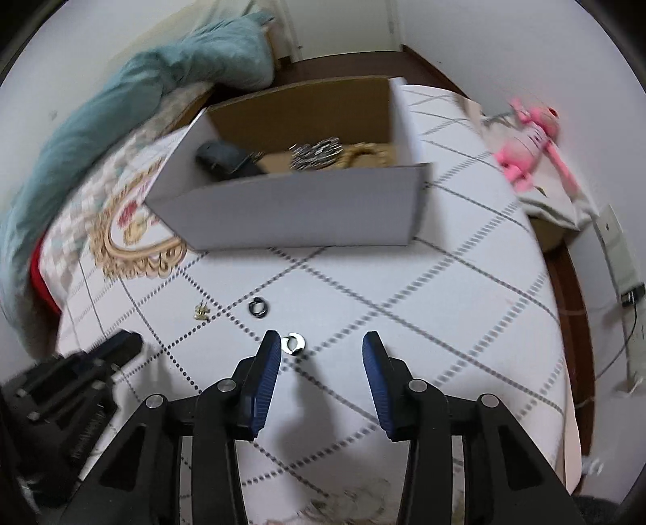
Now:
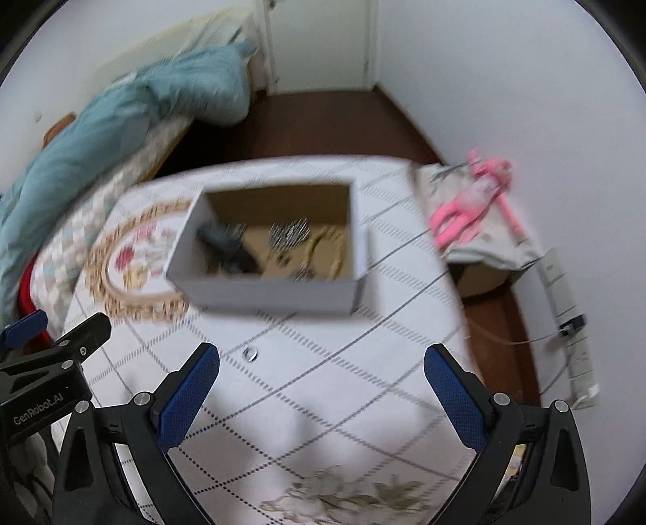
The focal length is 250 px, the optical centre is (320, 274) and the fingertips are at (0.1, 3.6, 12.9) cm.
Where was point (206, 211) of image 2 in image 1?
[208, 130]
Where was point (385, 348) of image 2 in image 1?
[460, 294]
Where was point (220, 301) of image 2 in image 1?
[222, 239]
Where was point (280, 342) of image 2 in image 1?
[305, 287]
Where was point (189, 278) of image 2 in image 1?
[172, 198]
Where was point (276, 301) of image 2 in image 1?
[299, 226]
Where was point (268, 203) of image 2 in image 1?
[286, 114]
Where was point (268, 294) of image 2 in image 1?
[285, 207]
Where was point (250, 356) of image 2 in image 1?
[259, 308]
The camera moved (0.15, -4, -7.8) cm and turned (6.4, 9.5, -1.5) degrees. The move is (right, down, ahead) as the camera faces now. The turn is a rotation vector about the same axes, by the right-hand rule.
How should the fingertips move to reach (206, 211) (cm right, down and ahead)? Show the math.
In image 1: (208, 130)
Lens distortion: too large to triangulate
Depth by eye ≈ 26.8 cm
Right of the camera ≈ -13.5 cm
Down from the camera ≈ -7.5 cm
Offset = (right, down, depth) − fingertips = (-13.5, -7.5, 26.8) − (0.1, 3.6, 12.9) = (-13.6, -11.1, 13.9) cm
Between the fingers? no
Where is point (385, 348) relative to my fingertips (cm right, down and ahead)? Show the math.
In image 1: (460, 294)
Lens distortion: too large to triangulate
Depth by eye ≈ 22.9 cm
Right of the camera ≈ 6.3 cm
Down from the camera ≈ 7.1 cm
Offset = (right, down, depth) − fingertips = (6.3, 7.1, 22.9) − (0.1, 3.6, 12.9) = (6.2, 3.5, 10.0) cm
Between the fingers? no
